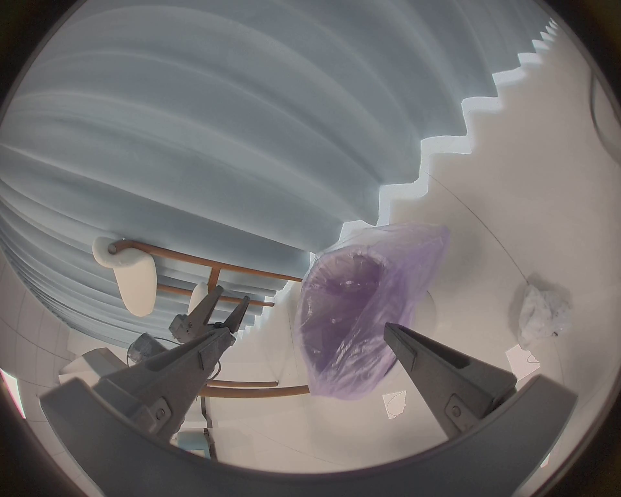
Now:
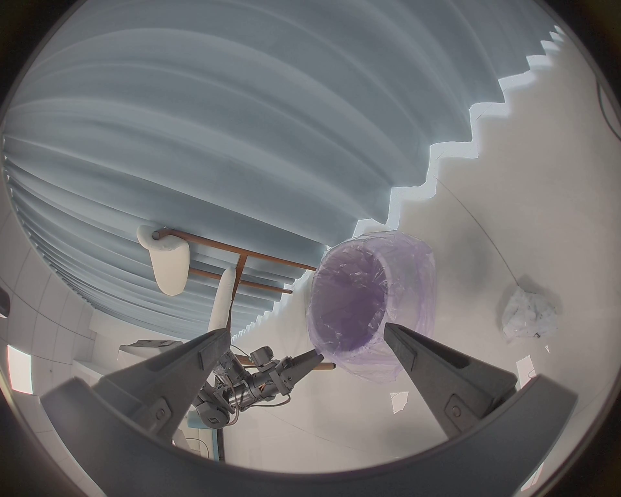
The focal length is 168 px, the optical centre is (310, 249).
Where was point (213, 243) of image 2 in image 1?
[181, 255]
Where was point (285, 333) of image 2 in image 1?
[269, 347]
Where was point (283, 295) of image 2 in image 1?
[265, 308]
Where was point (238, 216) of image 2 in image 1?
[207, 223]
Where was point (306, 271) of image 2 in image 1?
[287, 282]
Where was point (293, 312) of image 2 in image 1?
[276, 325]
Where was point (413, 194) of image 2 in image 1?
[405, 192]
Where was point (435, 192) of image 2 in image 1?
[427, 189]
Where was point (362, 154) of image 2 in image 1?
[349, 147]
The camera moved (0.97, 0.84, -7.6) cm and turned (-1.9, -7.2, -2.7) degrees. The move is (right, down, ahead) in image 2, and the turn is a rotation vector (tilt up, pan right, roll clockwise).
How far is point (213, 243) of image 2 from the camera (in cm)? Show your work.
Match in image 1: (181, 255)
Lens distortion: too large to triangulate
Depth by eye: about 54.5 cm
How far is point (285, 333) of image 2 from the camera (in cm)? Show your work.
Match in image 1: (269, 347)
Lens distortion: too large to triangulate
Depth by eye: about 95.9 cm
